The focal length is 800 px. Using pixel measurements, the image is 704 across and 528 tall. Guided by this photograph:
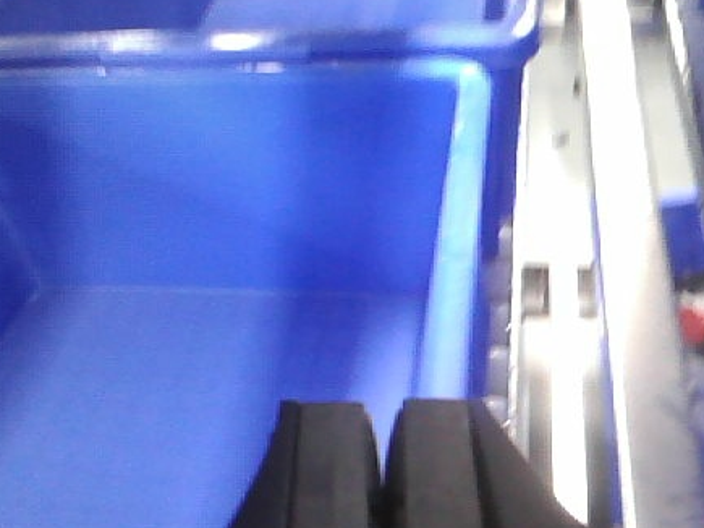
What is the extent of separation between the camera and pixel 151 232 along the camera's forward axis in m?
0.50

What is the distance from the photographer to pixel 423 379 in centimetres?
28.6

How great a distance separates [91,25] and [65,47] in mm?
171

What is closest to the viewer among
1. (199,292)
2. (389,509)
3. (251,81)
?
(389,509)

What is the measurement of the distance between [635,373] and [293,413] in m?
0.36

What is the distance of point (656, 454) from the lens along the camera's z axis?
1.288 feet

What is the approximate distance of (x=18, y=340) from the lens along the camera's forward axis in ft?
1.67

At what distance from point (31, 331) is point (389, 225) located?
0.24 m

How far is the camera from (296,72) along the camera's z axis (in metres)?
0.41

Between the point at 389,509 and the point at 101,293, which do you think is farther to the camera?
the point at 101,293

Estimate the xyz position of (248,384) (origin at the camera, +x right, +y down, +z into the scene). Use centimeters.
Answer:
(-5.9, 6.9, 45.9)

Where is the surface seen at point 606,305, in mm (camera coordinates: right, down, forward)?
(153, 25, 477)

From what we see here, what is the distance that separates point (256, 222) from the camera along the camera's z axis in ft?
1.57

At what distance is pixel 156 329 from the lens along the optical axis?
0.50 meters

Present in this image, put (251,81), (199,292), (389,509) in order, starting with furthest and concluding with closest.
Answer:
(199,292), (251,81), (389,509)

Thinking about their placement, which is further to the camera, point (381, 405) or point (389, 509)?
point (381, 405)

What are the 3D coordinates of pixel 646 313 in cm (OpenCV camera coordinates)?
(17.3, 2.9, 46.6)

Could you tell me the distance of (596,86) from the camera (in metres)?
0.70

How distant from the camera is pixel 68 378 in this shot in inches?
18.89

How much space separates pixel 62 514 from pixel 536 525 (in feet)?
1.27

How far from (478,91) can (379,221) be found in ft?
0.30

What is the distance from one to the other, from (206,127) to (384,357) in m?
0.18
